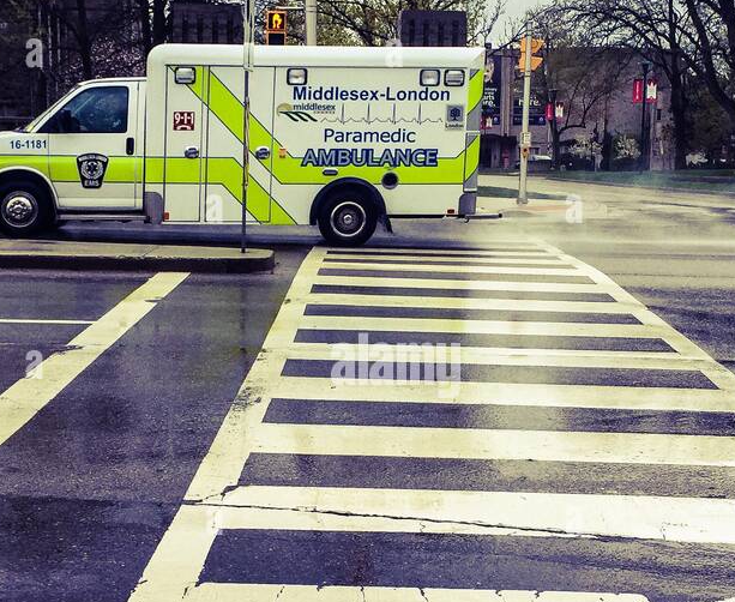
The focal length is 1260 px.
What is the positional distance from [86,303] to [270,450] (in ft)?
20.7

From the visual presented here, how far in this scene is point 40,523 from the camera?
589 centimetres

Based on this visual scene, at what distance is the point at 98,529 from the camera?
5.82 meters

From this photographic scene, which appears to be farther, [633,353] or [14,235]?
[14,235]

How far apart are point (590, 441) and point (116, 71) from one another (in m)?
55.5

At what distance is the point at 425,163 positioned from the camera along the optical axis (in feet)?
62.4

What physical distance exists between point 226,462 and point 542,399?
277 centimetres

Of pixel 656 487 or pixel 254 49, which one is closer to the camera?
pixel 656 487

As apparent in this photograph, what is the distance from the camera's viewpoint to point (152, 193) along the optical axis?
60.8 feet

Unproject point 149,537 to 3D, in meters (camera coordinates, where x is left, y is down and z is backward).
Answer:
(0.99, 1.08, -5.70)

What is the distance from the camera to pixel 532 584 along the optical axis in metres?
5.16

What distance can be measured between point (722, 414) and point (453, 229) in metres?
15.7

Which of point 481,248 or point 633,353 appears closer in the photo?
point 633,353

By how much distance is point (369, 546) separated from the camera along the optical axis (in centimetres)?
564

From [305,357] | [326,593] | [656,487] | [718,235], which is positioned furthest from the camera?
[718,235]

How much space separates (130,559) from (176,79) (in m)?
13.7

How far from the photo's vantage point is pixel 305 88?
18.7 metres

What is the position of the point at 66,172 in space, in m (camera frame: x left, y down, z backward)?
(4.31, -1.83, -18.50)

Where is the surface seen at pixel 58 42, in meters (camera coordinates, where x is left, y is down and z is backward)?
(13.29, -11.03, -56.00)

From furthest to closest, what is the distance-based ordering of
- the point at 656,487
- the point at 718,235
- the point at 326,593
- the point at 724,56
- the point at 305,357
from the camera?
1. the point at 724,56
2. the point at 718,235
3. the point at 305,357
4. the point at 656,487
5. the point at 326,593

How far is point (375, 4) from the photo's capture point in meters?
42.9

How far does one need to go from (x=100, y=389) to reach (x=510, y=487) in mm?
3544

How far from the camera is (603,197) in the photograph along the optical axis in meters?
40.4
